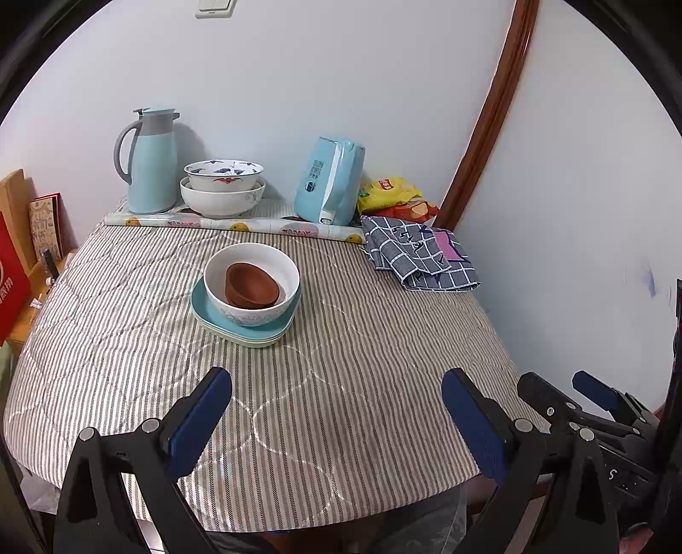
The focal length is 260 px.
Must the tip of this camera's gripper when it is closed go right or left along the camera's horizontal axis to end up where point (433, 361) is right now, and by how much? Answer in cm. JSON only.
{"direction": "right", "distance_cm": 15.6}

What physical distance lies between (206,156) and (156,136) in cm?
17.4

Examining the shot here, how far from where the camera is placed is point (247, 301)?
29.2cm

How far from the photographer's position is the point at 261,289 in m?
0.329

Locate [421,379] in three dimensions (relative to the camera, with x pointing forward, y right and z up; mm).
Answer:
(360, 125, -121)

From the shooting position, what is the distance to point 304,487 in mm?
218

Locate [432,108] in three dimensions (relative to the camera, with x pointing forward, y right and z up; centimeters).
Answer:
(56.2, 26.8, 53.0)

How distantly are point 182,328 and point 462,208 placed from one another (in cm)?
83.5

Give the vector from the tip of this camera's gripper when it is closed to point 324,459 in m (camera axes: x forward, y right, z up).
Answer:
(0.117, -0.014, -0.143)

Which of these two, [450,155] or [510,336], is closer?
[510,336]

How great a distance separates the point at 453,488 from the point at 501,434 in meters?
0.341

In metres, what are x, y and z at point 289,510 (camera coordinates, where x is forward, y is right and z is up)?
(0.195, -0.047, -0.213)

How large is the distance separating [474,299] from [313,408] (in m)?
0.479

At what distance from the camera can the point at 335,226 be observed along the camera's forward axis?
555 mm

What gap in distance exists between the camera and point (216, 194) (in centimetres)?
42.9

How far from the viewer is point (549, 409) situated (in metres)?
0.105

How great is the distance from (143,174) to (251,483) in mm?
584

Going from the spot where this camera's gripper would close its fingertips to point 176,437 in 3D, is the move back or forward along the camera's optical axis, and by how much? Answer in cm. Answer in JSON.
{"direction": "back", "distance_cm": 6.8}

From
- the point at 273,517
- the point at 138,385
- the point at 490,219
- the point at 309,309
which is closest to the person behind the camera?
the point at 273,517

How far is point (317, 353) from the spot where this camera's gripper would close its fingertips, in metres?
0.224

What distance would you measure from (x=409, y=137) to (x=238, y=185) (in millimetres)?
485

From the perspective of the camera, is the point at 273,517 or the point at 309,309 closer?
the point at 273,517

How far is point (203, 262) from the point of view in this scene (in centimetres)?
41.3

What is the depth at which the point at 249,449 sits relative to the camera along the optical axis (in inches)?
9.13

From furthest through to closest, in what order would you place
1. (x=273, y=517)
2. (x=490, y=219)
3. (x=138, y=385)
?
1. (x=490, y=219)
2. (x=138, y=385)
3. (x=273, y=517)

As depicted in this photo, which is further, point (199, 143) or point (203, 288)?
point (199, 143)

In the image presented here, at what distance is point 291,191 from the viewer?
0.666 meters
